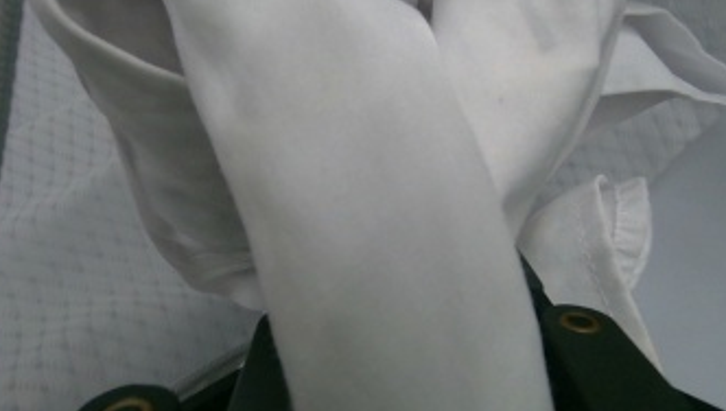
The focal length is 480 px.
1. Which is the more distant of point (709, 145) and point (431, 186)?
point (709, 145)
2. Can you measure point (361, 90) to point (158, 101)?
3.5 cm
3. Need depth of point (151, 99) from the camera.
7.6 cm
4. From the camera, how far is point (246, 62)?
6.1 cm
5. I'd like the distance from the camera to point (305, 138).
6.0 cm
